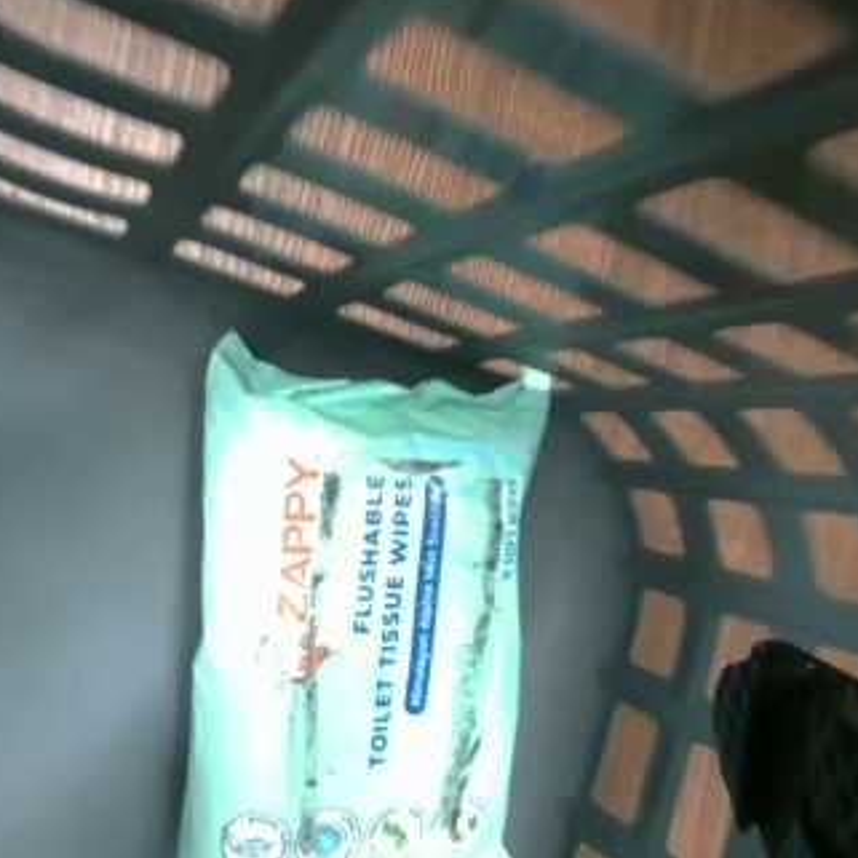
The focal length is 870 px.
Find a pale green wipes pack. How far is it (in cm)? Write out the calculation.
Pixel: (356, 664)
Edge pixels: (205, 597), (517, 615)
Span in pixels = √((517 − 205)² + (615 − 597)²) = 313 px
Physical span ≈ 6.6 cm
Depth = focal length × physical span ÷ span in pixels = 870 × 6.6 ÷ 313 = 18.3 cm
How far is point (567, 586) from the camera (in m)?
0.213
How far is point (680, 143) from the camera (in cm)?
8.2
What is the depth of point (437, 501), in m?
0.176
